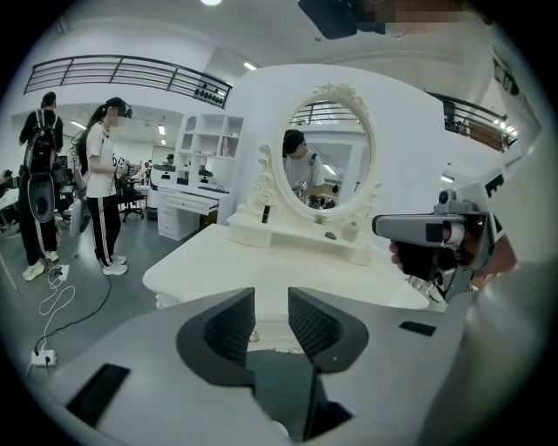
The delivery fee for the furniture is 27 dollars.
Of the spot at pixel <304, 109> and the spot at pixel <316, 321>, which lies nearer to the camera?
the spot at pixel <316, 321>
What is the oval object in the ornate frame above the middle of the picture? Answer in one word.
Mirror
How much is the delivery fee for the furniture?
The delivery fee is 27 dollars.
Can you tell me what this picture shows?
A gripper's view of a white dressing table with an ornate oval mirror in a large indoor room, with people standing on the left and another gripper device on the right.
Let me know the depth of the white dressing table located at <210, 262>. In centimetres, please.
36.2 centimetres
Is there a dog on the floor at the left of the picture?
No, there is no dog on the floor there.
